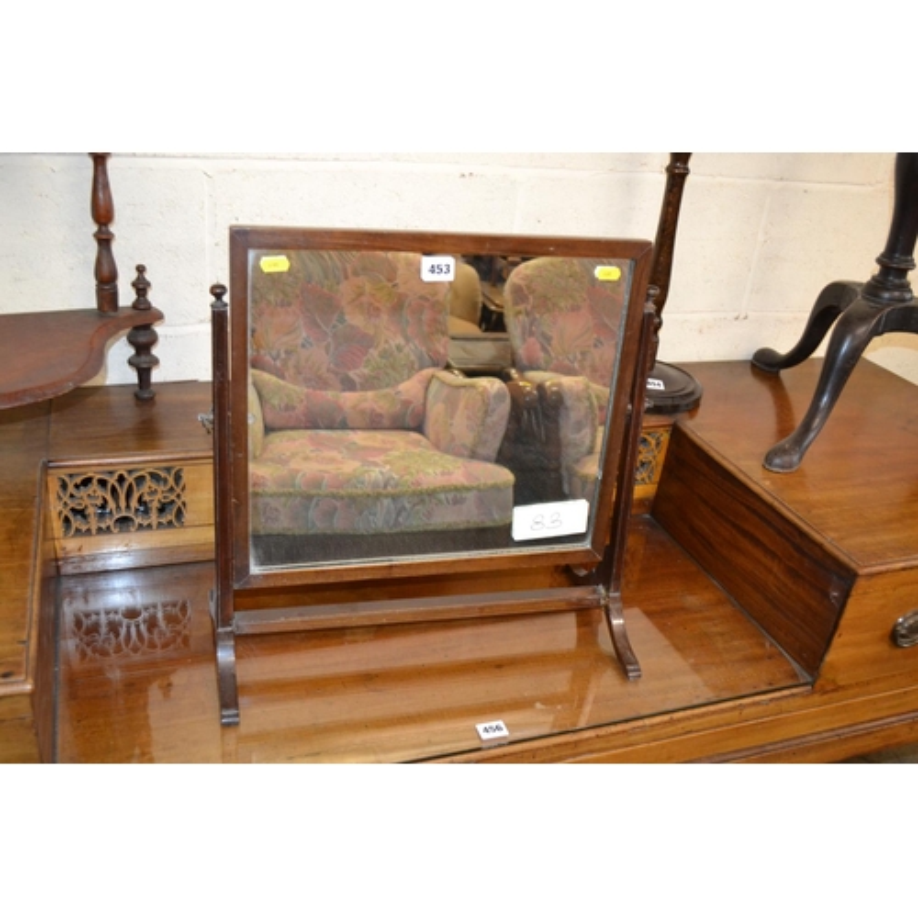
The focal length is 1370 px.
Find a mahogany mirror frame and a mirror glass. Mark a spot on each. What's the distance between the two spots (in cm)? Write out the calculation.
Mahogany mirror frame: at (344, 579), depth ≈ 144.7 cm
Mirror glass: at (426, 395), depth ≈ 140.3 cm
Difference across the image ≈ 21.2 cm
Depth difference = 144.7 - 140.3 = 4.4 cm
Straight-line distance = √(difference across the image² + depth difference²) = √(21.2² + 4.4²) = 21.7 cm
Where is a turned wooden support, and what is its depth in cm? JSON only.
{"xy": [667, 375], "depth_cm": 185.8}
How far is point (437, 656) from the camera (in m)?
1.548
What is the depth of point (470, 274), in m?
1.343
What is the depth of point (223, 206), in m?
1.672
